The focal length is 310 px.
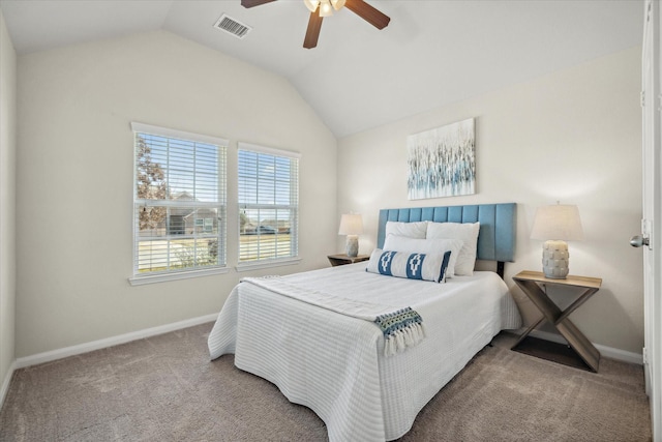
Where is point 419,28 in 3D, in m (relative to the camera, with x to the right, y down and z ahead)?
(0.82, -1.79, 2.90)

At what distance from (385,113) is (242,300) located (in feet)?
9.52

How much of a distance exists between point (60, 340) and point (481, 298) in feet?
11.4

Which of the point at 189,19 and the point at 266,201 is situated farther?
the point at 266,201

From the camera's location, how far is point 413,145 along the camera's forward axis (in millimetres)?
3795

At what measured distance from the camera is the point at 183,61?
3.27m

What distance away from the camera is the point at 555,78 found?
2.79 metres

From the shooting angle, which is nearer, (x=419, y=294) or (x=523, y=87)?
(x=419, y=294)

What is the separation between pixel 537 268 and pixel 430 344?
68.0 inches

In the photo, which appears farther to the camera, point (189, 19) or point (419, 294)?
point (189, 19)

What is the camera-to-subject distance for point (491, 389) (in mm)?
2043

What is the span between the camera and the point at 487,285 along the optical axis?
8.84 ft

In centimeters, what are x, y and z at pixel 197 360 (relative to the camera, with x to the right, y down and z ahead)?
(-107, 112, 250)

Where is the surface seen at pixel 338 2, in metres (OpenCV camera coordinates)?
(0.05, -1.51, 2.17)

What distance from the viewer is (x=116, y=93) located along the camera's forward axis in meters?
2.85

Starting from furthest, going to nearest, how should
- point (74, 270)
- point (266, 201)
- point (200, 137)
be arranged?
1. point (266, 201)
2. point (200, 137)
3. point (74, 270)

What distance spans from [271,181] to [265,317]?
223cm

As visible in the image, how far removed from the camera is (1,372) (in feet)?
6.60

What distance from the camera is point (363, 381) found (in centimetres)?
146

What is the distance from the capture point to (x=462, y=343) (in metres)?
2.18

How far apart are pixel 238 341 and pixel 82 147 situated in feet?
6.98

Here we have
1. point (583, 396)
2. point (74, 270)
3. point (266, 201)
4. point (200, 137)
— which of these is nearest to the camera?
point (583, 396)

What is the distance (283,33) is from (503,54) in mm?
2148
